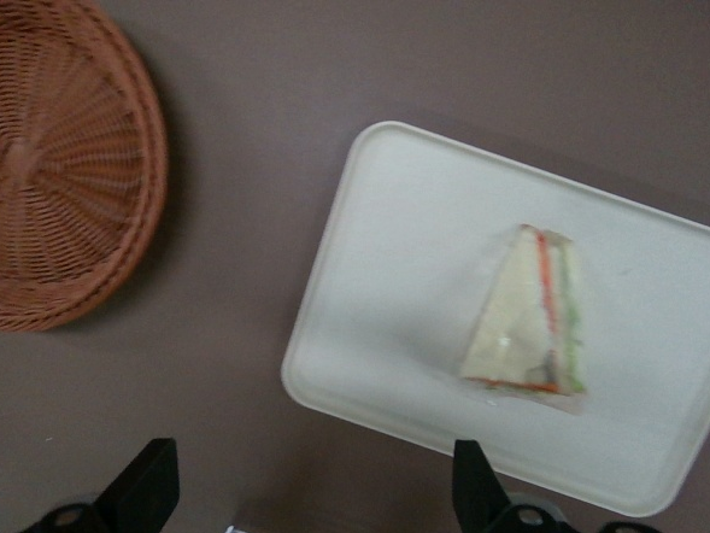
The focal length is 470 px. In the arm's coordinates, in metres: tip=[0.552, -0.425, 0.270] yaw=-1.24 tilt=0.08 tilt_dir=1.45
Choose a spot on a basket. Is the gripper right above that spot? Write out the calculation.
Basket: at (36, 169)
Where the gripper would land: (360, 315)
Gap right in the picture ≈ -0.286 m
Gap up in the picture ≈ 0.135 m
Picture right, in the arm's axes = (cos(yaw), sin(yaw)) = (cos(-1.24), sin(-1.24)) = (0.325, -0.946)
Picture up, in the arm's axes = (-sin(yaw), cos(yaw)) = (0.946, 0.325)
Move = gap right × picture right + gap up × picture up = -0.286 × (0.325, -0.946) + 0.135 × (0.946, 0.325) = (0.035, 0.314) m
Goal = tip + move = (0.552, -0.425) + (0.035, 0.314) = (0.587, -0.111) m
Distance to move = √(0.035² + 0.314²) = 0.316 m
Lined up (within 0.02 m)? 0.316 ≥ 0.02, so no
